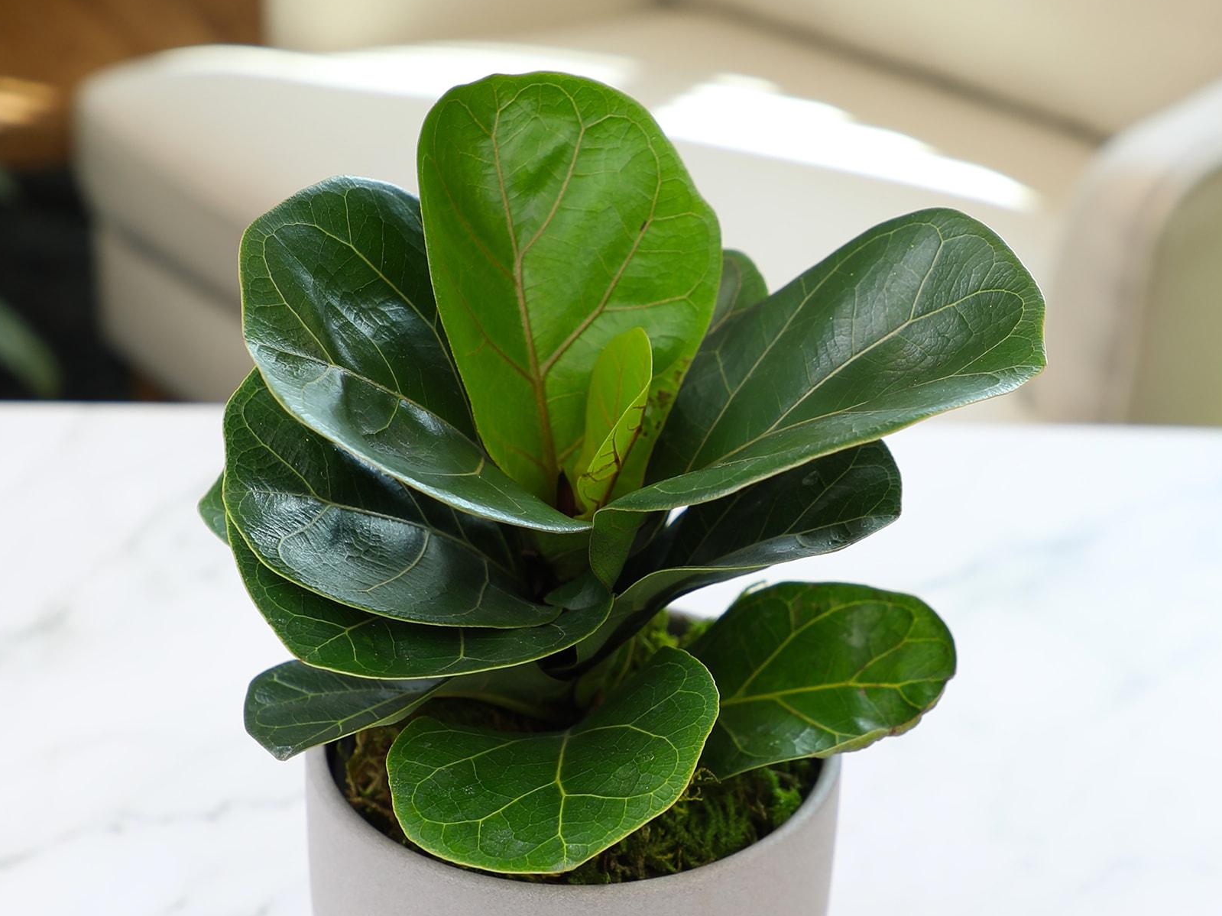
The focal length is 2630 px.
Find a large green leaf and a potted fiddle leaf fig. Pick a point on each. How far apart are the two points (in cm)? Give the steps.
Large green leaf: at (850, 357), depth: about 66.6 cm
Potted fiddle leaf fig: at (550, 643), depth: about 64.2 cm
Offset across the image: about 10.4 cm
Depth offset = 66.6 - 64.2 = 2.4 cm
Distance = sqrt(offset across the image^2 + depth offset^2) = sqrt(10.4^2 + 2.4^2) = 10.7 cm
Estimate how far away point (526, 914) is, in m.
0.66
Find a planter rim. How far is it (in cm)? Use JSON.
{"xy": [572, 891], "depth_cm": 65.2}
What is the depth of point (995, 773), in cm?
95.6
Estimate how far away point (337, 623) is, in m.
0.65
